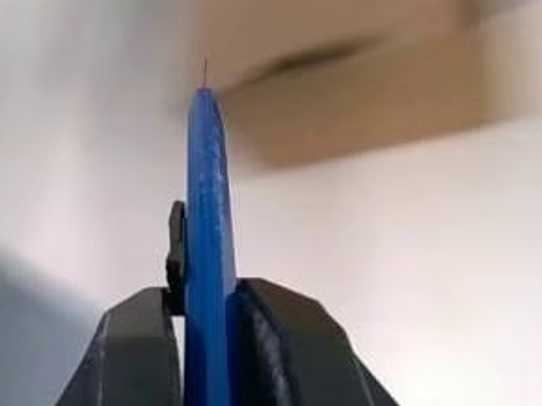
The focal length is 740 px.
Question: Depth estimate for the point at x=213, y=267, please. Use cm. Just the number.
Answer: 9.1

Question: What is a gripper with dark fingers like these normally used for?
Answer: Grasping and holding objects

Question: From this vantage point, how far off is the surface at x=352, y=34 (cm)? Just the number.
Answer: 20.8

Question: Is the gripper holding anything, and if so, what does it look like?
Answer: Yes, it is holding a long, slim blue object with a narrow tip.

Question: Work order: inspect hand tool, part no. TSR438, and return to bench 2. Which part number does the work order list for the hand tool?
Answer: The work order lists part number TSR438.

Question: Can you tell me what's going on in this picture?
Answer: A dark gripper holds a slim blue object upright in front of a blurry, pale background with a brown, box-like shape.

